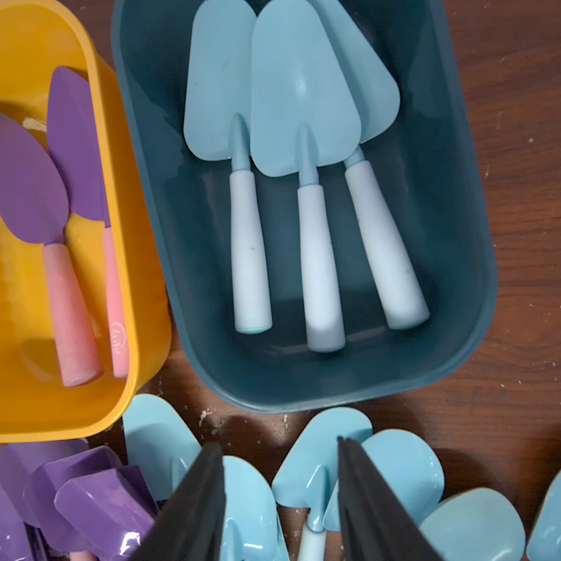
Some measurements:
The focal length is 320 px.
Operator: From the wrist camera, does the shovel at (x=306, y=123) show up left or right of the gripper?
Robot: right
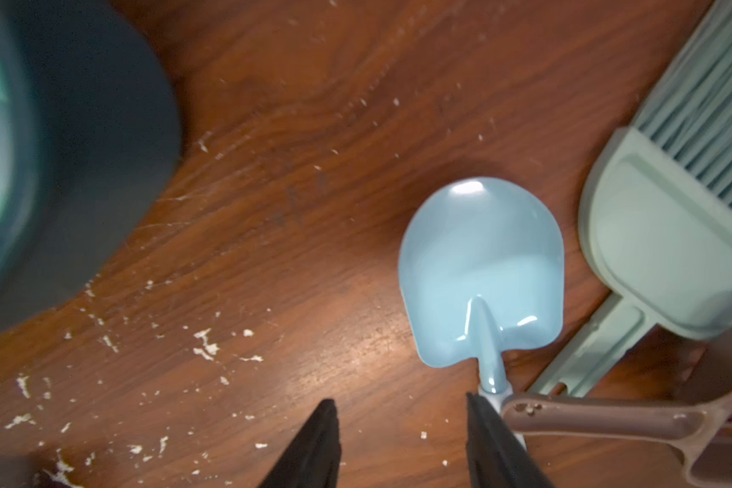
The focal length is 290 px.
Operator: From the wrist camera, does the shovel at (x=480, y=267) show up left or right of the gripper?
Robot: right
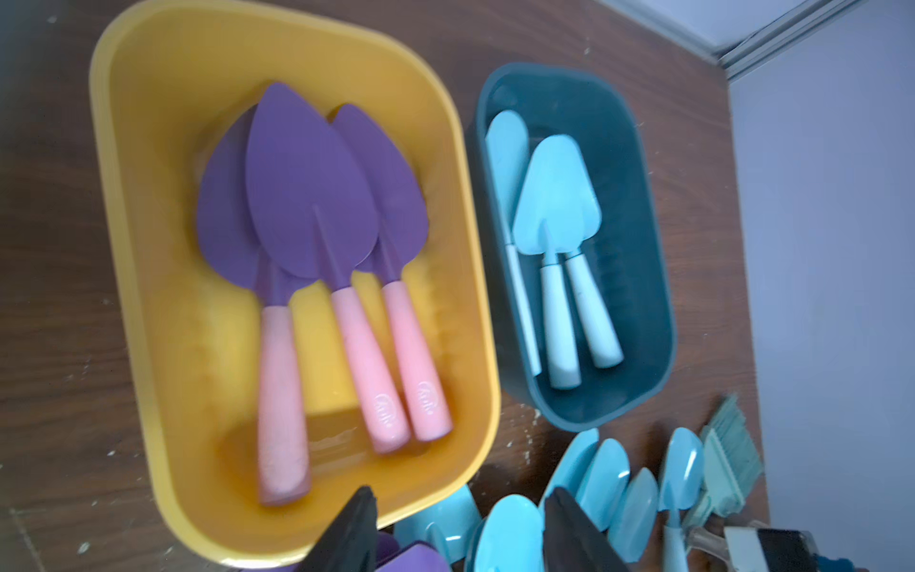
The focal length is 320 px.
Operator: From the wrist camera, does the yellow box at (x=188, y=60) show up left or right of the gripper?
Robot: left
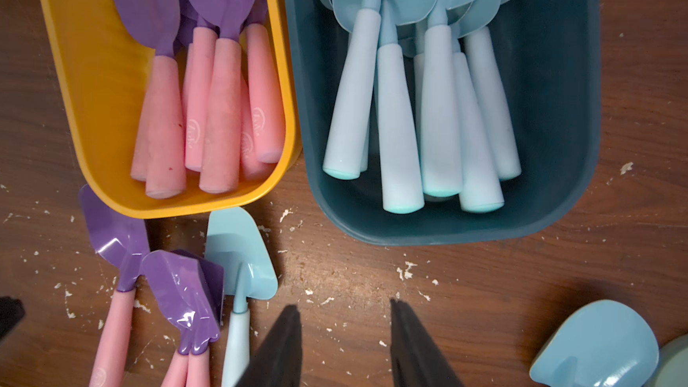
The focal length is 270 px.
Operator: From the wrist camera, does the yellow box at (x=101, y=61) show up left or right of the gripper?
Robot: left
